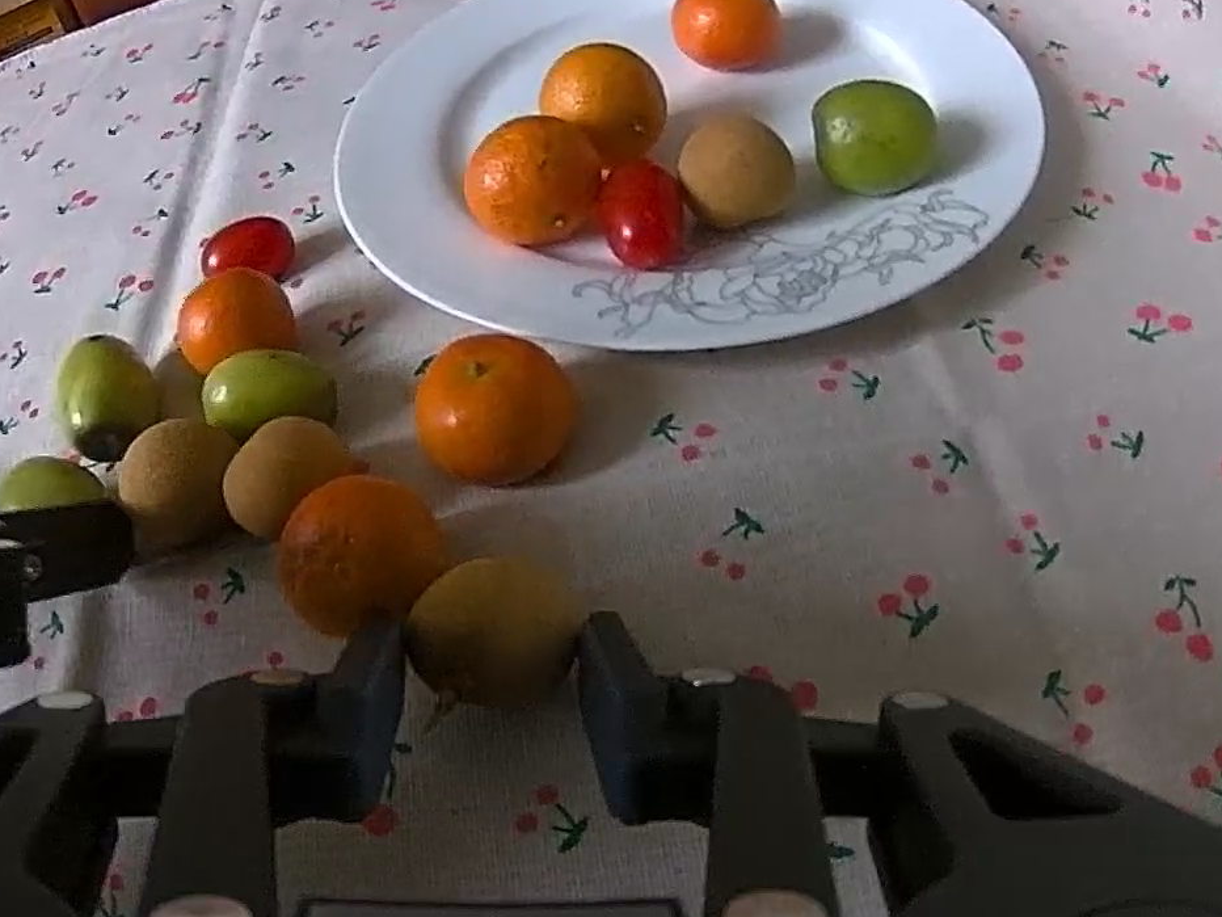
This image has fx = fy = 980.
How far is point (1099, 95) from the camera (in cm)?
24.9
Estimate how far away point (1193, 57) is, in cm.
23.8
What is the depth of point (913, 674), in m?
0.155
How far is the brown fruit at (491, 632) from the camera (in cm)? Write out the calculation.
Physical span: about 2.3 cm
Edge pixels: (470, 702), (513, 559)
Span in pixels = sqrt((513 - 470)^2 + (702 - 559)^2) = 149 px
Distance from the camera = focal length * physical span / span in pixels = 980 * 2.3 / 149 = 15.1 cm
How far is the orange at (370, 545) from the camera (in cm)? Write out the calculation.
Physical span: about 3.3 cm
Edge pixels: (280, 591), (434, 514)
Span in pixels = sqrt((434 - 280)^2 + (591 - 514)^2) = 172 px
Distance from the camera = focal length * physical span / span in pixels = 980 * 3.3 / 172 = 18.8 cm
